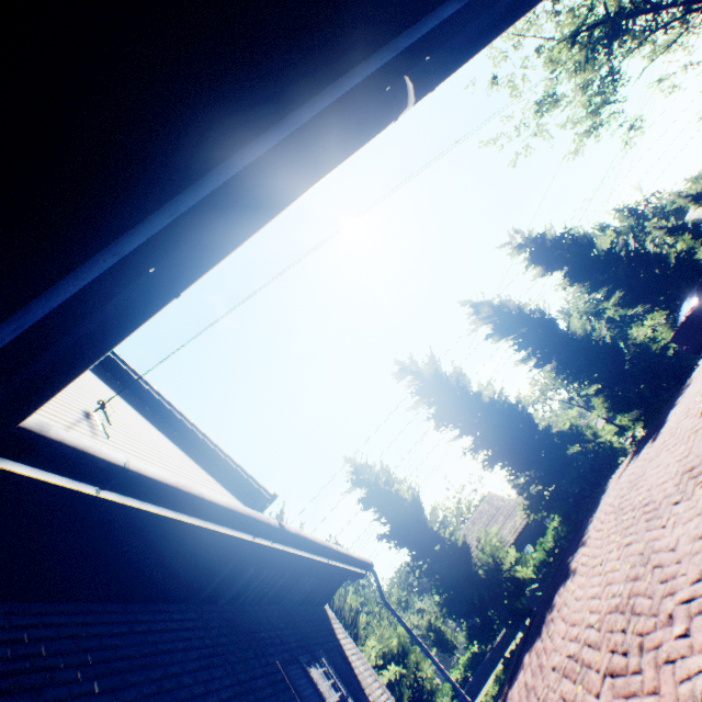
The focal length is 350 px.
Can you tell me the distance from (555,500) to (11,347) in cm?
1680

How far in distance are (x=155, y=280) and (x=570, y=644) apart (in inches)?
231

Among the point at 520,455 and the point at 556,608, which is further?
the point at 520,455

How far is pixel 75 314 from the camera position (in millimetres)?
1971

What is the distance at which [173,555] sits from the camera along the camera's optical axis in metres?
3.86

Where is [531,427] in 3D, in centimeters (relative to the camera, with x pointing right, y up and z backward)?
(771, -326, -1501)

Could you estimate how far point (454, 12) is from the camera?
2.74 meters

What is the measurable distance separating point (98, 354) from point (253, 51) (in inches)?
83.0

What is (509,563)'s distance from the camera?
13.0 m

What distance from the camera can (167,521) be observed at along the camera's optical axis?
10.5 ft

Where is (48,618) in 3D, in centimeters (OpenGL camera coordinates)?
(-253, -223, -293)

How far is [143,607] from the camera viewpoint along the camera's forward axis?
12.6ft

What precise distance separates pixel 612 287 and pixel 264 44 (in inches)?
849

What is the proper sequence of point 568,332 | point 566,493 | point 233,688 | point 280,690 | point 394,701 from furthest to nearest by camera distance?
point 568,332 > point 566,493 > point 394,701 > point 280,690 > point 233,688

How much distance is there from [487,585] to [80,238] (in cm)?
1524

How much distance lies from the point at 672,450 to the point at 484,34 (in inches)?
231

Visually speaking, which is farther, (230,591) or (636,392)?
(636,392)

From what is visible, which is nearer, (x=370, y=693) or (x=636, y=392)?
(x=370, y=693)

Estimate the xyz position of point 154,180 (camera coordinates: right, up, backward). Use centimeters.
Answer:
(-120, 104, -214)

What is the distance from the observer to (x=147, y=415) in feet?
29.8

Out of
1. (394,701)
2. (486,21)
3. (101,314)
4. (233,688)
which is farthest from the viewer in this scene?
(394,701)

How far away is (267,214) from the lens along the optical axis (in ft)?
8.07

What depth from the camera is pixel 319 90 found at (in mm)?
2570
